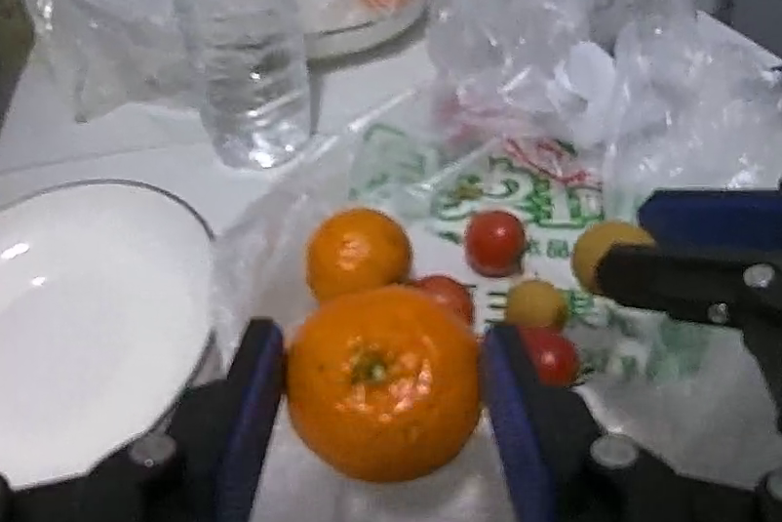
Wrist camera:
**Which of the red tomato near [492, 243] or the orange near [379, 367] could a straight wire from the camera reach using the shorter length? Answer in JSON.**
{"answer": "the orange"}

**If a horizontal line swept up the image from its bottom edge, which would it touch first, the red tomato near [492, 243] or the orange near [379, 367]? Answer in JSON.**
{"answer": "the orange"}

